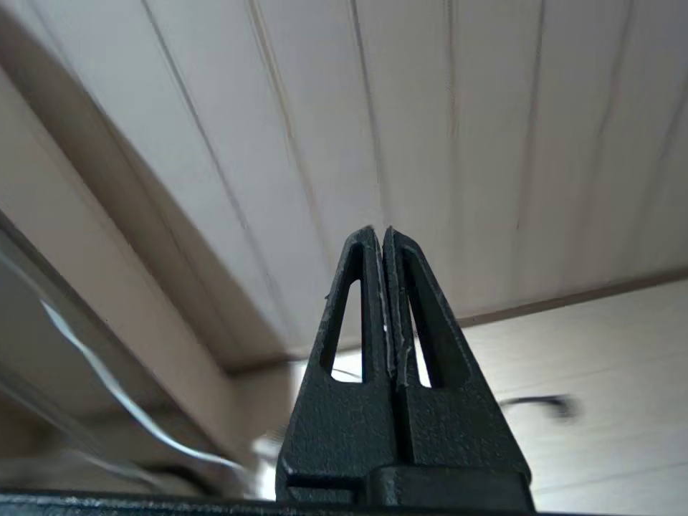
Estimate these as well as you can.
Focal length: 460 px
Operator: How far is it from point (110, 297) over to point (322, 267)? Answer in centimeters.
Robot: 36.1 cm
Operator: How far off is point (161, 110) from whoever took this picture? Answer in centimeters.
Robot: 63.3 cm
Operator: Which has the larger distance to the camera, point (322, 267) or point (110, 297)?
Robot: point (322, 267)
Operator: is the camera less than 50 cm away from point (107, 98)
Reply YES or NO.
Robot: NO
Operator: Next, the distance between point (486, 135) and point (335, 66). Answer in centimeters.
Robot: 23.9 cm
